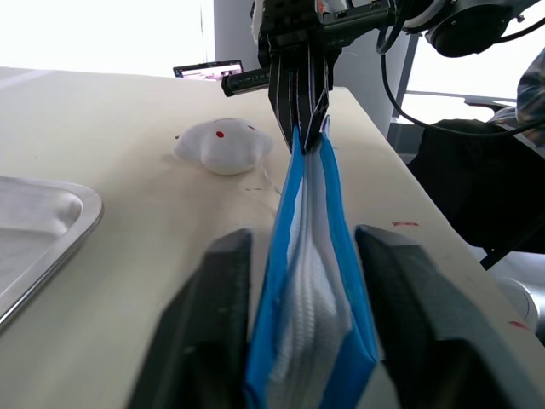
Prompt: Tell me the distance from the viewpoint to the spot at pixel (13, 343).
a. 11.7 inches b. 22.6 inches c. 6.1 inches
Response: c

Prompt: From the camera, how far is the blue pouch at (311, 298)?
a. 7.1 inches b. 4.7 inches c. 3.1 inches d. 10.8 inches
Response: c

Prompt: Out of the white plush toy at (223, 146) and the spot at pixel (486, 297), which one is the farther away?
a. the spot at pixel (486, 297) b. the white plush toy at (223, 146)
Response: b

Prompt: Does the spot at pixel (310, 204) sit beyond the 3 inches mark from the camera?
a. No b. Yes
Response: b

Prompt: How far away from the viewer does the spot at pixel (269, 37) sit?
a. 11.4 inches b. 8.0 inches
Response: b

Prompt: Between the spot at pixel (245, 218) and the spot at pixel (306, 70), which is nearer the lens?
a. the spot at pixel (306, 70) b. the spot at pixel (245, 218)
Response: a

